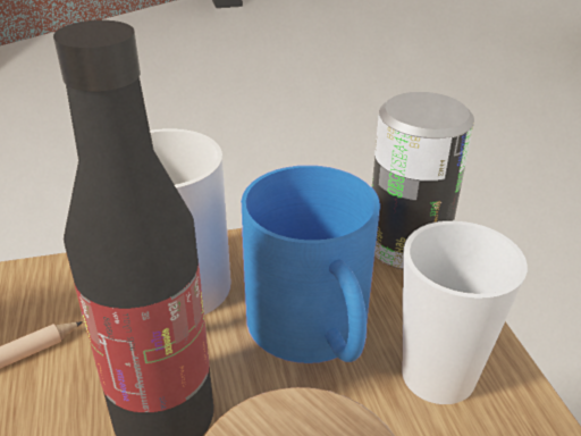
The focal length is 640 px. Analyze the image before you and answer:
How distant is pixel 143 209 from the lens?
10.75 inches

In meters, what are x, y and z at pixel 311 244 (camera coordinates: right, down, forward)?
(0.012, 0.015, 0.356)

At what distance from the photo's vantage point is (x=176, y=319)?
30.6 cm

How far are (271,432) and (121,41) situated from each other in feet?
0.517

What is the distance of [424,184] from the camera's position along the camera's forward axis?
439 mm

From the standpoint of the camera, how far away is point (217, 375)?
1.329 feet

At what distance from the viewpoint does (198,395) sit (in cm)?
34.8

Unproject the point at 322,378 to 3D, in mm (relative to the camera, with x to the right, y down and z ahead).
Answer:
(21, 103, 403)

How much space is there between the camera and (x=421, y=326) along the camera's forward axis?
1.157 feet

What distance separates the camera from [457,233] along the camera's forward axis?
0.375m

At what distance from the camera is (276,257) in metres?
0.368

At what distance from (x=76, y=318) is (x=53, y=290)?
0.125 ft

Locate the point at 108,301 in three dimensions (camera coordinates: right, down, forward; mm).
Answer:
(-82, 38, 288)

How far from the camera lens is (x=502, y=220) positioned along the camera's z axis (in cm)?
163.6

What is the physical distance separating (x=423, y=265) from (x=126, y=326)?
179 millimetres

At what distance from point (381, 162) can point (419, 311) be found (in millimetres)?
137
